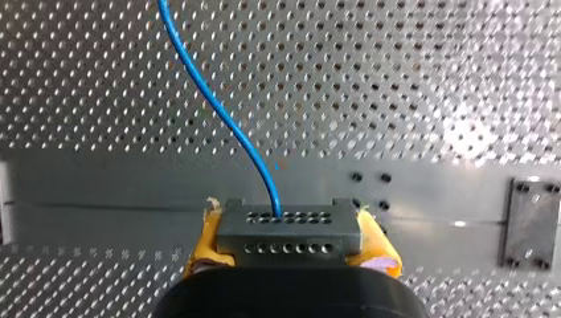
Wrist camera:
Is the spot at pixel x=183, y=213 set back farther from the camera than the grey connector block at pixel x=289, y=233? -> Yes
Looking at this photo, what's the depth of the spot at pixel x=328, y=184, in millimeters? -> 438 millimeters
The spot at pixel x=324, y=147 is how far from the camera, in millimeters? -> 431 millimeters
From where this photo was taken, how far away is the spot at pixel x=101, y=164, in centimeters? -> 45.7 centimeters
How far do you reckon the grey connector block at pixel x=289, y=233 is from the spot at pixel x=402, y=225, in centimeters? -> 35.6 centimeters
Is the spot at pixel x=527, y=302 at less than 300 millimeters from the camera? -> No
